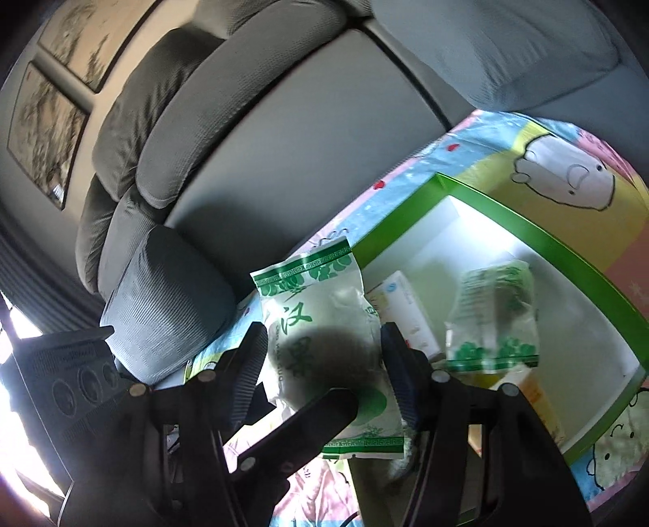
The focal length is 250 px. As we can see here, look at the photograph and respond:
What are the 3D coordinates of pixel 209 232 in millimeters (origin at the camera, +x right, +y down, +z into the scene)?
(-337, -92, 655)

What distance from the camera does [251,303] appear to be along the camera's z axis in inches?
23.96

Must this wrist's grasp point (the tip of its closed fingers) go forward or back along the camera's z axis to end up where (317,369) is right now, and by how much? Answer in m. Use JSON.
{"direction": "back", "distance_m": 0.018}

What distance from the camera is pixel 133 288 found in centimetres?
55.9

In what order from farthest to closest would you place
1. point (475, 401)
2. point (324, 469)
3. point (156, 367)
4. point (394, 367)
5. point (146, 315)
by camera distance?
point (156, 367), point (146, 315), point (324, 469), point (394, 367), point (475, 401)

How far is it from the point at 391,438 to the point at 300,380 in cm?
5.7

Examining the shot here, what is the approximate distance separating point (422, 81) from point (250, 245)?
0.613 meters

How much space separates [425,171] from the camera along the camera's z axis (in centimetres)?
38.8

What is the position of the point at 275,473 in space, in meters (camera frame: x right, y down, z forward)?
(-0.017, 0.071, 0.061)

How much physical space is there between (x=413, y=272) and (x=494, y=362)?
0.548 ft

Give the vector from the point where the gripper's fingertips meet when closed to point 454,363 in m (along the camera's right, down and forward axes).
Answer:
(0.085, 0.030, 0.013)

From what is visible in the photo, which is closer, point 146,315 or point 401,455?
point 401,455

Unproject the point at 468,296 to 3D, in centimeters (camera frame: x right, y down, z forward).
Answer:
(10.0, 2.3, 15.5)

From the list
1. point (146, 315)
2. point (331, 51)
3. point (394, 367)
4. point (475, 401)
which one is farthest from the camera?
point (146, 315)

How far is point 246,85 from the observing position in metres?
0.422

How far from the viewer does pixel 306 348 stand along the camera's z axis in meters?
0.115

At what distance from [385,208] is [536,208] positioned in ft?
0.831

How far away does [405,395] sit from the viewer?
0.077 meters

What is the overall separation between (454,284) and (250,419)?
22.2cm

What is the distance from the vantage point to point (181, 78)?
42.8cm

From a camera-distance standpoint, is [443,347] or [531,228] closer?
[531,228]

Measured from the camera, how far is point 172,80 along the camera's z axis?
0.421 meters

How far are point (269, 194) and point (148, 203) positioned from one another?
385 millimetres

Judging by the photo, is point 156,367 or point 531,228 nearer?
point 531,228

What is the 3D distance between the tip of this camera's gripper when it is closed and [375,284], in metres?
0.166

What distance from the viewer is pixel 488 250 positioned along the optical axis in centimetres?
22.1

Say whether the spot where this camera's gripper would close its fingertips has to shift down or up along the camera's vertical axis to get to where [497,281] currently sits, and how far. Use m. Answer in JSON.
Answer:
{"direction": "up", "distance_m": 0.025}
